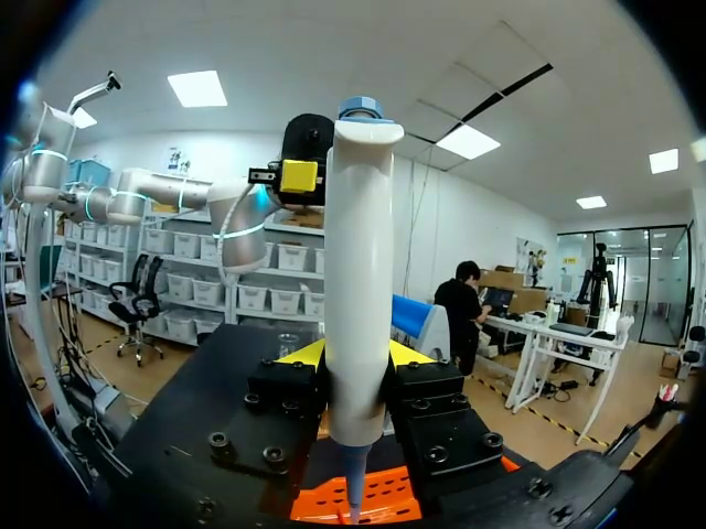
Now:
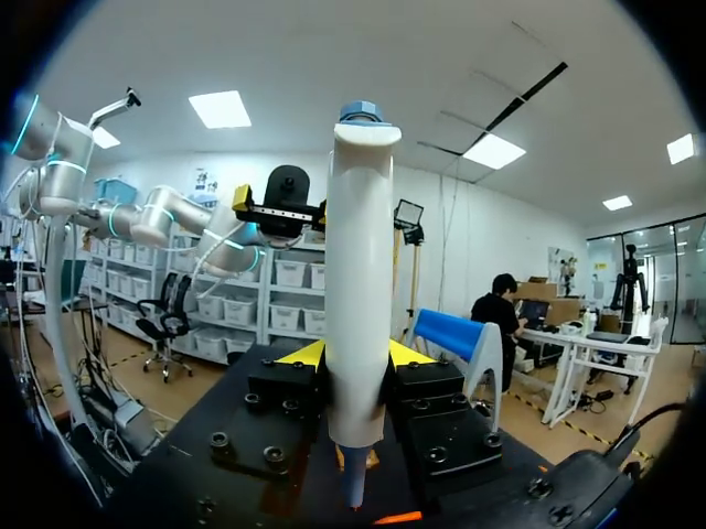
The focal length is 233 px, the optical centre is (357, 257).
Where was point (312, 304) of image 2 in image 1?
[279, 284]
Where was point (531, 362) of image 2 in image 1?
[495, 348]
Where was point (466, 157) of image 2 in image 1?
[439, 145]
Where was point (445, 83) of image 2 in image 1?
[423, 73]
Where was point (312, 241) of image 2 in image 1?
[281, 222]
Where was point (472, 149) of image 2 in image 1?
[446, 138]
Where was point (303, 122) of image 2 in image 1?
[279, 103]
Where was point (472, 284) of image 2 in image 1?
[438, 270]
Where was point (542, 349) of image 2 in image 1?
[506, 337]
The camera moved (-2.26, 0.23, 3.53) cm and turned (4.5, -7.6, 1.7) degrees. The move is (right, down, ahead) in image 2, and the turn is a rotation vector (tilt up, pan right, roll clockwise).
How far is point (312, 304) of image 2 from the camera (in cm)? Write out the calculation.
In image 1: (279, 284)
Lens distortion: small
Without the rotation = (279, 284) rotated by (-4.5, 7.6, -1.7) degrees = (312, 303)
Parallax in y = 303 − 304 = -1 px, too small to triangulate
Estimated depth ≈ 240.8 cm
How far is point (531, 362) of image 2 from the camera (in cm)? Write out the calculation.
In image 1: (495, 348)
Lens distortion: too large to triangulate
Estimated depth ≈ 211.8 cm
